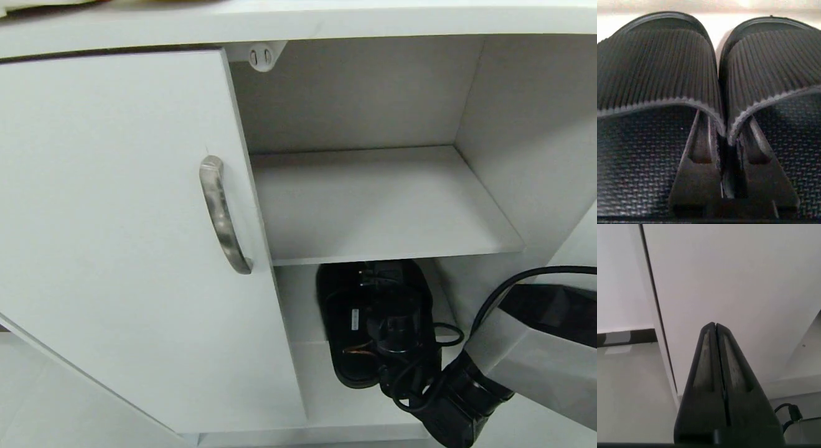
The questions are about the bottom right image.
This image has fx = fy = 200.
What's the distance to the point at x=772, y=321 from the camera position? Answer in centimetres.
26.0 cm

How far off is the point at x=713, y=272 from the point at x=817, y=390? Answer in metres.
0.450 m

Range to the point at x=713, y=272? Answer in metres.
0.185 m

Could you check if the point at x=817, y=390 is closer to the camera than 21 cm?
no

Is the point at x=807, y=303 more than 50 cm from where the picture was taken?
no

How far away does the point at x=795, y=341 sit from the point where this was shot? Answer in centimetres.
30.6 cm

